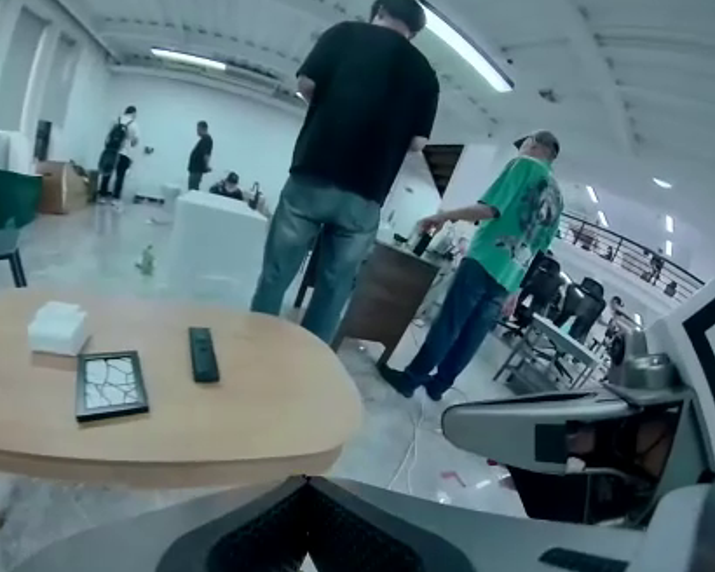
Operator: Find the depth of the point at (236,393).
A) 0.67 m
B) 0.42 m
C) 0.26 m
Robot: B) 0.42 m
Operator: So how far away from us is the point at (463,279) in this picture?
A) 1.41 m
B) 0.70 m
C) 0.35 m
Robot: A) 1.41 m
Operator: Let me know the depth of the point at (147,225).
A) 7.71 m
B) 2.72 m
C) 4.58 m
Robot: B) 2.72 m
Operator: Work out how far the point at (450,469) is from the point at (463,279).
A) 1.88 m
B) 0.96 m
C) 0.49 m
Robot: B) 0.96 m
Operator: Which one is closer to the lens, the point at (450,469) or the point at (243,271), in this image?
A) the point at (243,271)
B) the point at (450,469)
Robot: B) the point at (450,469)
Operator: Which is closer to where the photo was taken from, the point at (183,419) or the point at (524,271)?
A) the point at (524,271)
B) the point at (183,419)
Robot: B) the point at (183,419)
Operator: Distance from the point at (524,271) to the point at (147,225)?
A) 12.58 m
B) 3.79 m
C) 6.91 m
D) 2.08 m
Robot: B) 3.79 m
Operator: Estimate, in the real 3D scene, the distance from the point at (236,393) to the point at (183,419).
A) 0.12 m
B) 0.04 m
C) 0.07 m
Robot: A) 0.12 m
